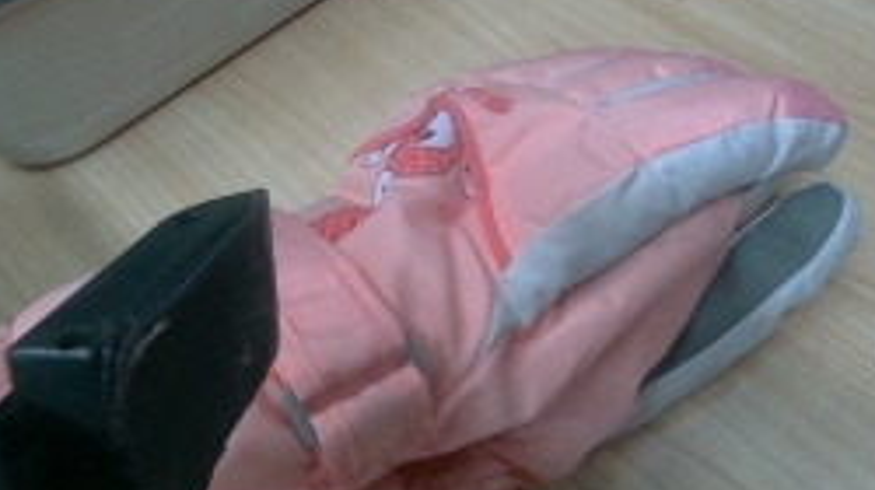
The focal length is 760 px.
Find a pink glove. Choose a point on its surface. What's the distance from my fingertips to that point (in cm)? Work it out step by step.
Where the fingertips would meet: at (566, 243), depth ≈ 11.2 cm
Pink glove: at (498, 267), depth ≈ 16.3 cm
Ahead = object depth - fingertip depth = 16.3 - 11.2 = 5.1 cm
Right of the fingertips ≈ -1.0 cm
Down from the fingertips ≈ 0.8 cm
Distance = √(ahead² + right² + down²) = √(5.1² + (-1.0)² + 0.8²) = 5.3 cm
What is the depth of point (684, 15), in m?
0.324
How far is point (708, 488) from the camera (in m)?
0.210
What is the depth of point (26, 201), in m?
0.278
